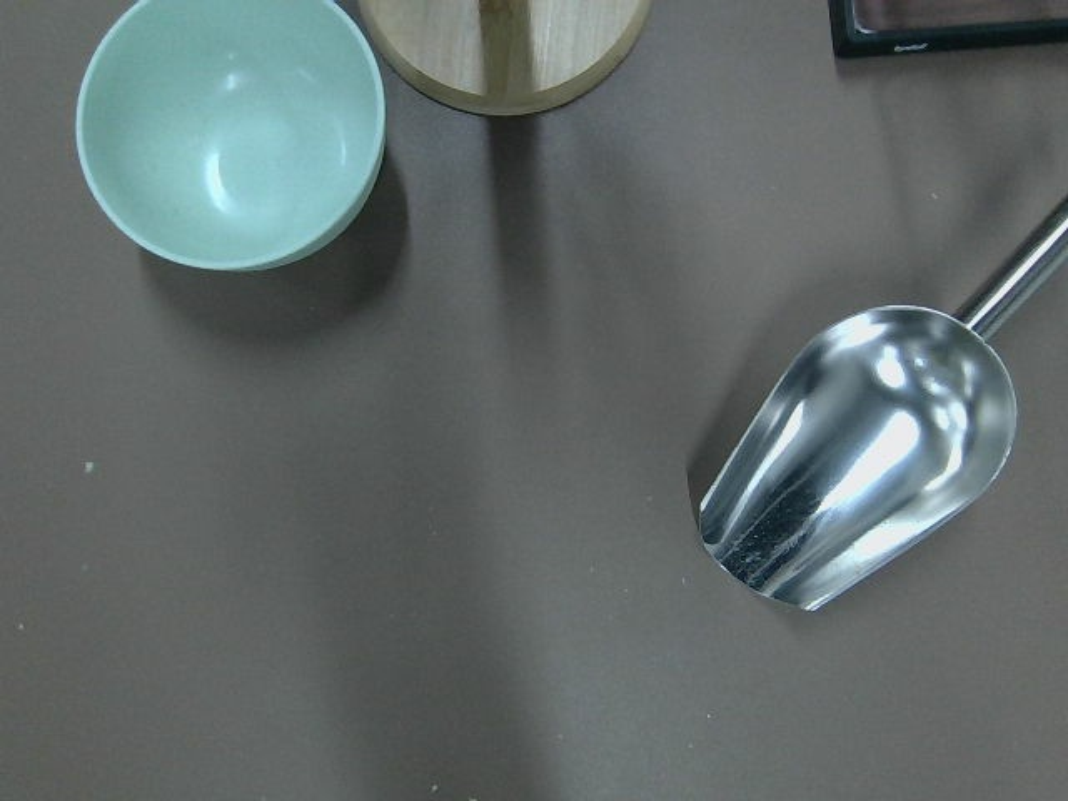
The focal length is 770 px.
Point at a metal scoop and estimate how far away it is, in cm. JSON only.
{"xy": [885, 429], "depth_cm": 34.6}
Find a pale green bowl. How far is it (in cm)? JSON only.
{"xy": [231, 115], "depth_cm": 37.7}
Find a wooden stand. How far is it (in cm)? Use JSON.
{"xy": [484, 57], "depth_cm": 37.9}
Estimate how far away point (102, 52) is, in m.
0.34
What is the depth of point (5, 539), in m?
0.38
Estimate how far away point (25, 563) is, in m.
0.38
